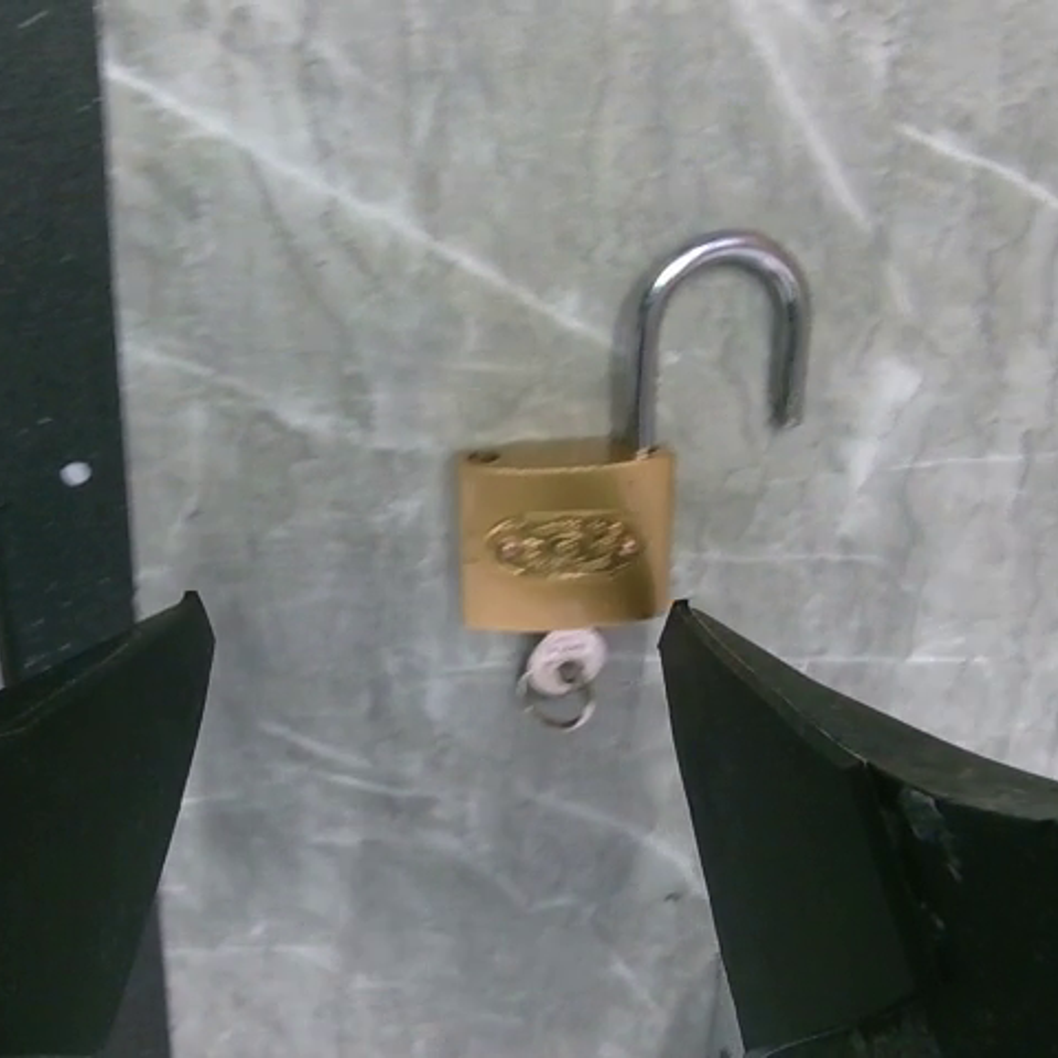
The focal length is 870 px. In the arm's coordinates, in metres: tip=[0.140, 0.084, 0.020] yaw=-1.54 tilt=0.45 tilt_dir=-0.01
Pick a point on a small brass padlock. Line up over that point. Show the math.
Small brass padlock: pixel (563, 541)
Where the gripper would land: (432, 591)
Offset right in the picture ≈ 0.022 m
Offset up in the picture ≈ 0.015 m
Picture right, in the arm's axes = (cos(yaw), sin(yaw)) = (cos(-1.54), sin(-1.54)) = (0.031, -1.000)
Picture up, in the arm's axes = (-sin(yaw), cos(yaw)) = (1.000, 0.031)
Move = offset right × picture right + offset up × picture up = 0.022 × (0.031, -1.000) + 0.015 × (1.000, 0.031) = (0.016, -0.022) m
Goal = tip + move = (0.140, 0.084) + (0.016, -0.022) = (0.156, 0.062) m
Length of the move = √(0.016² + (-0.022)²) = 0.027 m
Lined up before the move (within 0.02 m)? 0.027 ≥ 0.02, so no
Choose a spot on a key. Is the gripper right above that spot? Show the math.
Key: pixel (560, 668)
Where the gripper would land: (432, 591)
Offset right in the picture ≈ 0.025 m
Offset up in the picture ≈ -0.018 m
Picture right, in the arm's axes = (cos(yaw), sin(yaw)) = (cos(-1.54), sin(-1.54)) = (0.031, -1.000)
Picture up, in the arm's axes = (-sin(yaw), cos(yaw)) = (1.000, 0.031)
Move = offset right × picture right + offset up × picture up = 0.025 × (0.031, -1.000) + (-0.018) × (1.000, 0.031) = (-0.017, -0.026) m
Goal = tip + move = (0.140, 0.084) + (-0.017, -0.026) = (0.123, 0.058) m
Length of the move = √((-0.017)² + (-0.026)²) = 0.031 m
Lined up (within 0.02 m)? 0.031 ≥ 0.02, so no
